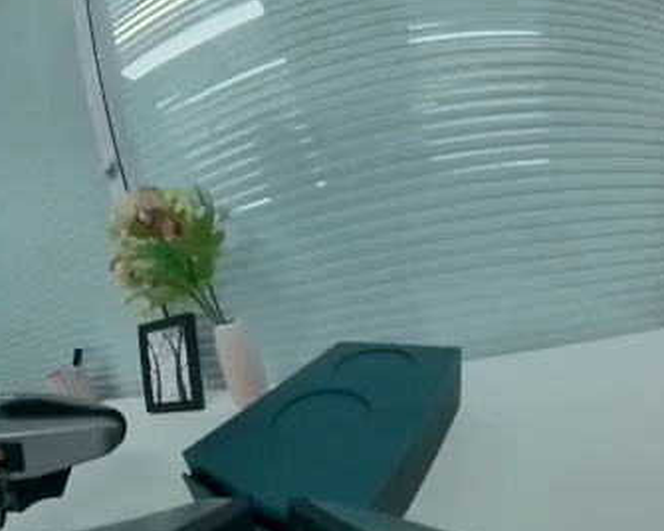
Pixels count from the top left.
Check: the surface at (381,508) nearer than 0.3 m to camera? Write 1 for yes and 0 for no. 1
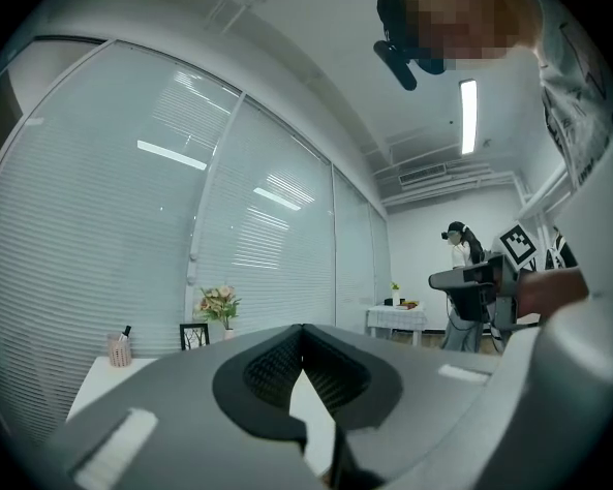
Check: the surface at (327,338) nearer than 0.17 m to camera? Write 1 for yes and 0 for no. 1
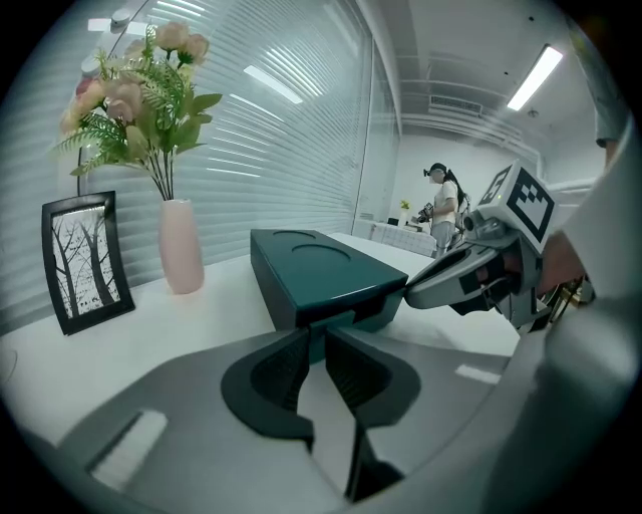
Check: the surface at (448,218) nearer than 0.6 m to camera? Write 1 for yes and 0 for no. 0
